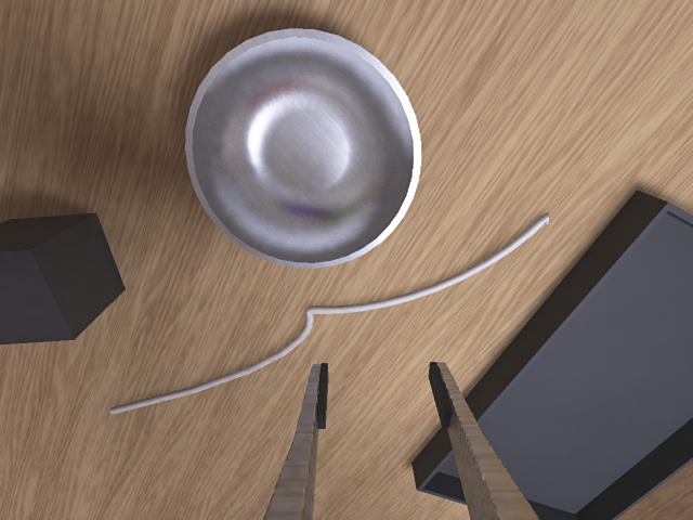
What's the camera's distance to pixel (685,479)? 177.8 cm
Work out how much farther the tray at (593,378) lies from the camera than the bowl at (302,148) does. 7.3 cm
depth of the cube at (54,277) 17.8 cm
Depth reading at pixel (646,39)? 17.7 cm
For this image, determine the depth of pixel (160,83). 18.2 cm
Would pixel (558,470) be more than 50 cm from the camera in this shot? no
